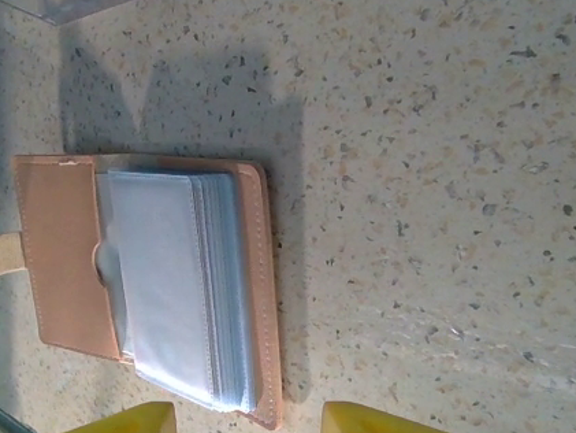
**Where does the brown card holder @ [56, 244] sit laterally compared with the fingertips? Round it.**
Maybe 4 in to the left.

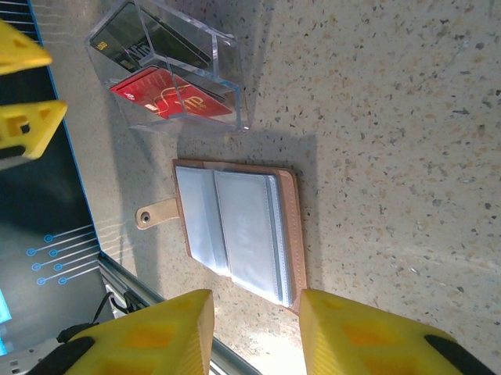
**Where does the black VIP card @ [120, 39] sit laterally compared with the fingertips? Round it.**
Maybe 3 in to the left.

